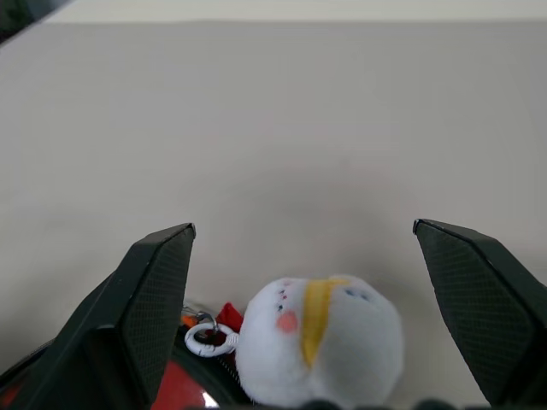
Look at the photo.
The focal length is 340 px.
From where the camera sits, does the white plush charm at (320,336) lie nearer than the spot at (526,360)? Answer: no
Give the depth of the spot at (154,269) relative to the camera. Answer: Estimated at 7.3cm.
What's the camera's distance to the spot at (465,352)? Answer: About 7.9cm from the camera.
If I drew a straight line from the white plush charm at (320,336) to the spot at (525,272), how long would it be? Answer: Around 6.3cm.
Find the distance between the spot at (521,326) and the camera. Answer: 6.2cm from the camera.
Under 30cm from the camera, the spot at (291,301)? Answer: yes
